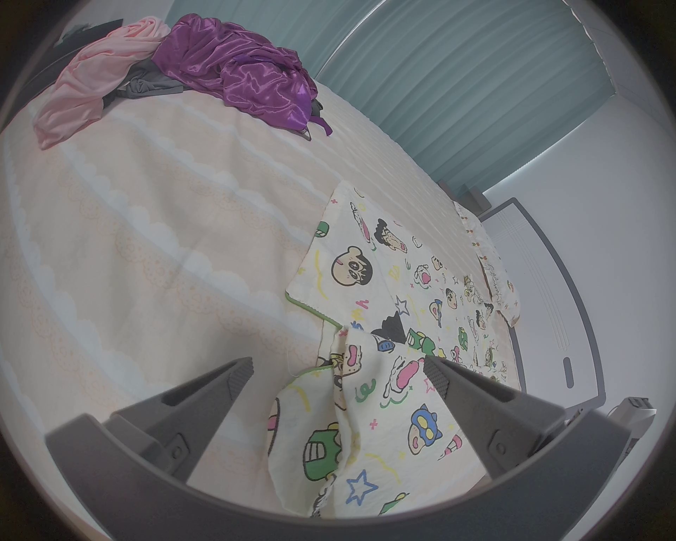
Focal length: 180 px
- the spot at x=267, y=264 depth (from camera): 13.1 centimetres
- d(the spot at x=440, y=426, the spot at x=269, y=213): 27.4 centimetres
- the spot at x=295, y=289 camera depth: 13.4 centimetres
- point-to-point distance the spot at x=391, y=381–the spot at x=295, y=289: 10.8 centimetres
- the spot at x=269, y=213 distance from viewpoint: 15.2 centimetres
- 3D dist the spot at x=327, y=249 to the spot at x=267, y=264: 5.7 centimetres
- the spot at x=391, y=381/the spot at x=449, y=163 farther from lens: The spot at x=449, y=163
